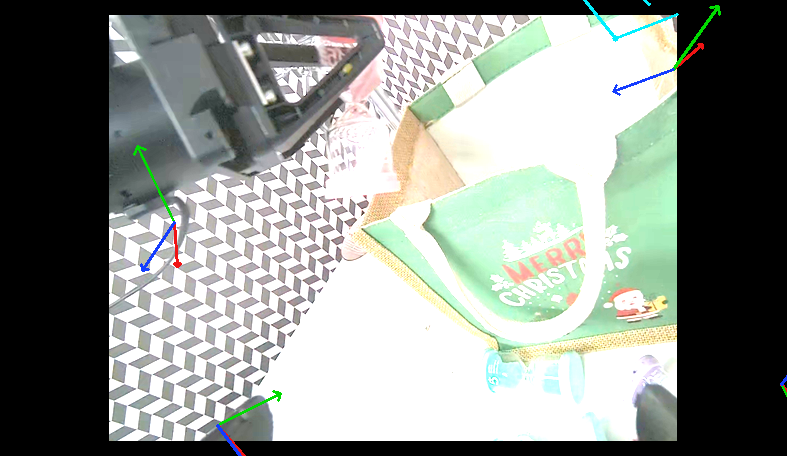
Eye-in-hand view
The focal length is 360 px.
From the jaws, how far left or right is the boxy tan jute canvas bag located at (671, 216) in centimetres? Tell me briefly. 15.5 centimetres to the right, more or less.
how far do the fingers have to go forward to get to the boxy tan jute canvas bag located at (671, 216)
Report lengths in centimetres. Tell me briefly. 15.0 centimetres along the approach axis.
